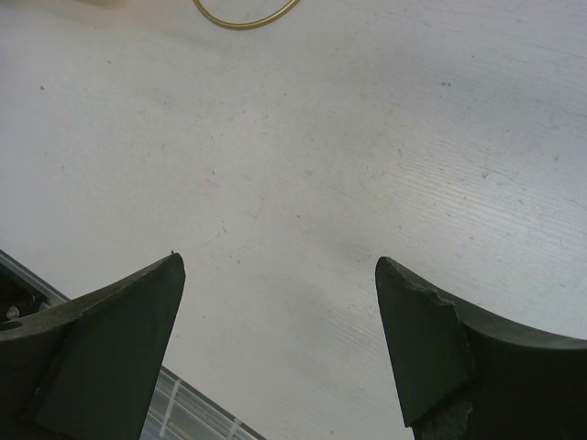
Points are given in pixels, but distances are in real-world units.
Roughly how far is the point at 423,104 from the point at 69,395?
0.954ft

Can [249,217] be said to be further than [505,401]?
Yes

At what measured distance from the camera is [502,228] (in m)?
0.265

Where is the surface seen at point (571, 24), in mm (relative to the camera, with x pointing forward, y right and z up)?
(253, 197, 143)

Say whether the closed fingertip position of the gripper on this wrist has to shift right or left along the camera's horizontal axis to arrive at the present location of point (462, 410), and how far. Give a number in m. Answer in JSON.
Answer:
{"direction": "right", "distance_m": 0.042}

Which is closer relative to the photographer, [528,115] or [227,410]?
[528,115]

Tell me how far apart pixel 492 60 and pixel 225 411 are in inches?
14.88

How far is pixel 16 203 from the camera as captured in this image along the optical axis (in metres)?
0.444

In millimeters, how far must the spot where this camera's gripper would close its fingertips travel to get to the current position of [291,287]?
175

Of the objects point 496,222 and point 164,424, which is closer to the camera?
point 496,222

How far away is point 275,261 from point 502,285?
0.182 meters

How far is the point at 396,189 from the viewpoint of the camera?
291 mm

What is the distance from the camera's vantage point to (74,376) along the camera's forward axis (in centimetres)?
7.7

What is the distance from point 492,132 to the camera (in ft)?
0.880

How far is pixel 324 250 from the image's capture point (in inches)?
12.22

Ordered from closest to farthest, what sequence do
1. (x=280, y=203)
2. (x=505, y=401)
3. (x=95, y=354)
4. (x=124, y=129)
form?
(x=505, y=401), (x=95, y=354), (x=280, y=203), (x=124, y=129)

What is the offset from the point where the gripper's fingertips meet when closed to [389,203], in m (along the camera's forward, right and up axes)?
(0.143, 0.084, 0.034)

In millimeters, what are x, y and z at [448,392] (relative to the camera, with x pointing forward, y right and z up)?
(81, 36, -38)

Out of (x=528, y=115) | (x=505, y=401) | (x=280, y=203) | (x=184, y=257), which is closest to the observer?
(x=505, y=401)

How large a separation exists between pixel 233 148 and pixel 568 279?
289 mm

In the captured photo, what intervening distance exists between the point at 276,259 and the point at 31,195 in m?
0.331

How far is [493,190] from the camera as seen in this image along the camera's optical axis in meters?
0.267

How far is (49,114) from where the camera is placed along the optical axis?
0.427 meters

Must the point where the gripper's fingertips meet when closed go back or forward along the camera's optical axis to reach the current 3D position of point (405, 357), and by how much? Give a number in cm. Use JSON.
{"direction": "back", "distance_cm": 3.8}

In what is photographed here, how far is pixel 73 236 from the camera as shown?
41.0 centimetres

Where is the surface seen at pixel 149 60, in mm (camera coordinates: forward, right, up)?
(378, -153, 176)

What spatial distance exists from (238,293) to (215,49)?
0.786ft
